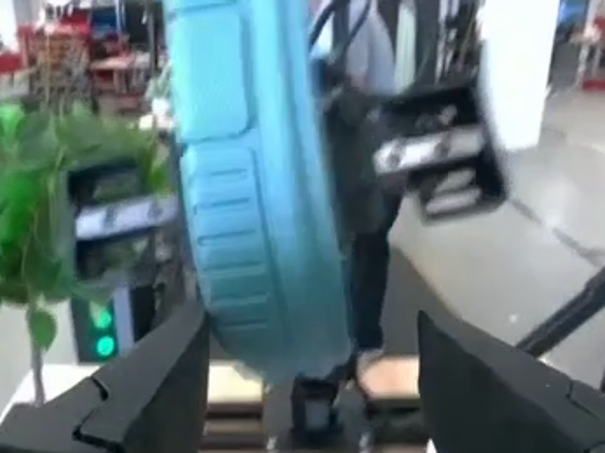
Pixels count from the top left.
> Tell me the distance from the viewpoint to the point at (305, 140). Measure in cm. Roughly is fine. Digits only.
12
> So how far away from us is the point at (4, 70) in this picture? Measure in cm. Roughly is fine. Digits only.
473
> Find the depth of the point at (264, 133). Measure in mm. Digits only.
113
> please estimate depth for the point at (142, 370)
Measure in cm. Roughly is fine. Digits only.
8
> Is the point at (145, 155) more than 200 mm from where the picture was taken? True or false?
True
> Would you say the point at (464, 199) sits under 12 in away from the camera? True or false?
True
